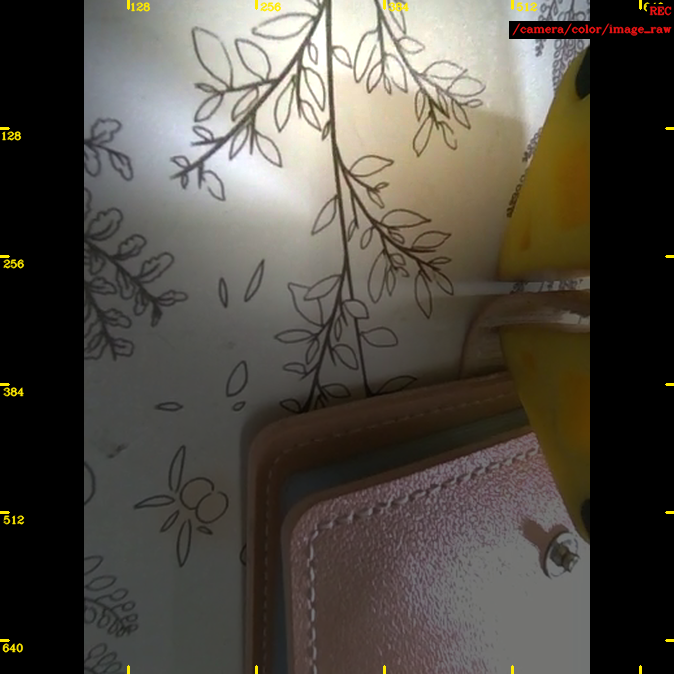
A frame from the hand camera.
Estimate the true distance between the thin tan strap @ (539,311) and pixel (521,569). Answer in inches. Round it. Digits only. 2
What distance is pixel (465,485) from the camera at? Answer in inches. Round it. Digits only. 3
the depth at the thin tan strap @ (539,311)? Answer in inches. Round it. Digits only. 4
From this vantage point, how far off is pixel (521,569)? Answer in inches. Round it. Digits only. 4
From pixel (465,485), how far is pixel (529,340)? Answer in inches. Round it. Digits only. 1
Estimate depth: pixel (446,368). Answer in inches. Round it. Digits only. 4
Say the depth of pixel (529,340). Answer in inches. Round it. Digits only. 3
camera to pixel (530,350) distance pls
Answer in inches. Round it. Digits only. 3
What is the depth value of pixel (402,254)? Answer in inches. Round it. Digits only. 3
